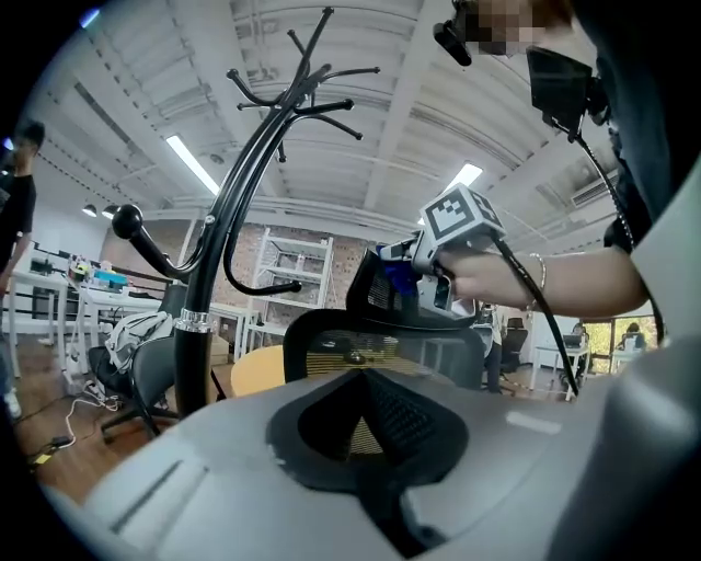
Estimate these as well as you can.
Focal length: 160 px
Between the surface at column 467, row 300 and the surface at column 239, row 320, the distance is 2.62 m.
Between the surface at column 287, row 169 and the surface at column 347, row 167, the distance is 0.97 m.
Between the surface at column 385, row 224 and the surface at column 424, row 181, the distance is 0.95 m.
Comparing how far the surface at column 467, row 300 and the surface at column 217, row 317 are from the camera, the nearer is the surface at column 467, row 300.
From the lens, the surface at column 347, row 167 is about 2.06 m away.
